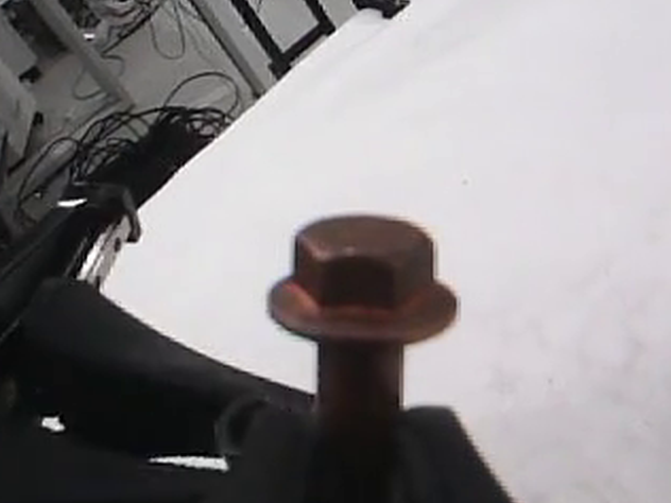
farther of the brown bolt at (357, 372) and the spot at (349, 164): spot at (349, 164)
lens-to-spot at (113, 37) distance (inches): 136
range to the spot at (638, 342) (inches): 17
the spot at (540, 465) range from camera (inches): 16
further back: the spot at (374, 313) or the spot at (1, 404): spot at (1, 404)
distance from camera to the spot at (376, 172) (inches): 25
